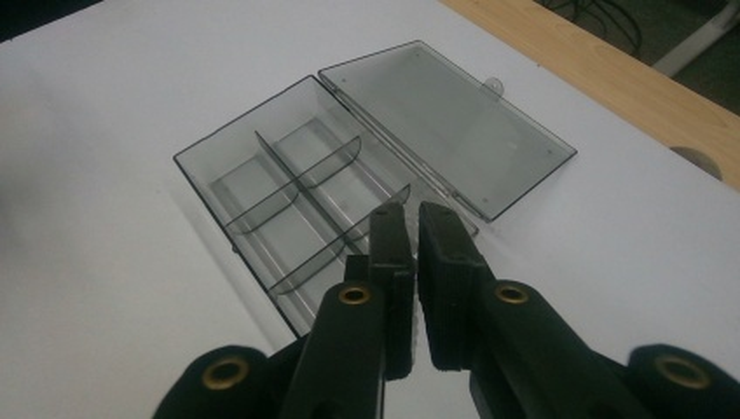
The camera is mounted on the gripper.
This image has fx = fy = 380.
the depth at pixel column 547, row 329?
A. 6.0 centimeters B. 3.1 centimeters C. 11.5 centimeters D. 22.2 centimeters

A. 6.0 centimeters

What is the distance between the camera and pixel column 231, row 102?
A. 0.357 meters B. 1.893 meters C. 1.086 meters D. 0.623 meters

A. 0.357 meters

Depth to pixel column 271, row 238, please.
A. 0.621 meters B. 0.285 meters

B. 0.285 meters

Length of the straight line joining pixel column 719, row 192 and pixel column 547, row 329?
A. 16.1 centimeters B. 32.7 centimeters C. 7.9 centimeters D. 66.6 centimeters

B. 32.7 centimeters

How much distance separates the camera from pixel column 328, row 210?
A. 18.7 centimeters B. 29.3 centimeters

B. 29.3 centimeters

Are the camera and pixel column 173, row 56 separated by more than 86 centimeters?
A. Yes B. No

B. No

